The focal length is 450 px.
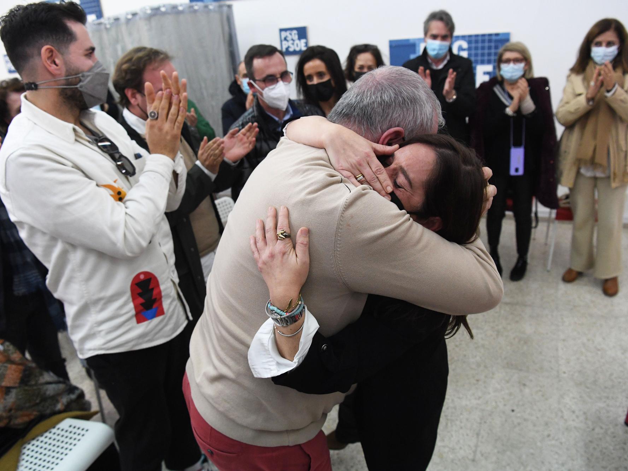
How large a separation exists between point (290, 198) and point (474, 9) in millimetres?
3954

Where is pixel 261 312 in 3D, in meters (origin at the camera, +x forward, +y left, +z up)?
(0.96, 0.11, -0.16)

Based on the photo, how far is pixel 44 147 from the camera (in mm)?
1274

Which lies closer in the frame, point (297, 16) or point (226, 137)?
point (226, 137)

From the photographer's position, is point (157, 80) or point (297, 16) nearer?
point (157, 80)

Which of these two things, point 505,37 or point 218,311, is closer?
point 218,311

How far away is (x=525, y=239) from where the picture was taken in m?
3.40

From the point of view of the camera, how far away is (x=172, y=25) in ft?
14.2

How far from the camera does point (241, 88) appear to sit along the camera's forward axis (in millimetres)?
3860

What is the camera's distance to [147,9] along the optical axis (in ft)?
14.1

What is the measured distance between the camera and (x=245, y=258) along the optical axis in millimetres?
951

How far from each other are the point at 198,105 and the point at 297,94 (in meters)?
2.02

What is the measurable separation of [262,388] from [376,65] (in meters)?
2.72

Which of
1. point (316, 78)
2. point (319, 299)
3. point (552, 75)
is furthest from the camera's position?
point (552, 75)

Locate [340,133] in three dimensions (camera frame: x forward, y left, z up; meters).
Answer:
(0.99, -0.06, 0.22)

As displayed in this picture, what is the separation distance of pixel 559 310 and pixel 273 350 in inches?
106

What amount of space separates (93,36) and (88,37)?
12.2ft

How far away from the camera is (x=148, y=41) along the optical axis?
441cm

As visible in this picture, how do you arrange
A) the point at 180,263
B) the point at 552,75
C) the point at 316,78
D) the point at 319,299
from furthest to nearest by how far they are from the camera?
the point at 552,75, the point at 316,78, the point at 180,263, the point at 319,299

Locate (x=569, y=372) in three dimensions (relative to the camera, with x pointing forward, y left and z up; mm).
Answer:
(2375, -1357, -731)

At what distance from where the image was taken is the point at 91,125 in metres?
1.59

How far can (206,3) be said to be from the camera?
4.44 m

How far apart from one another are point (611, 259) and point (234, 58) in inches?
154
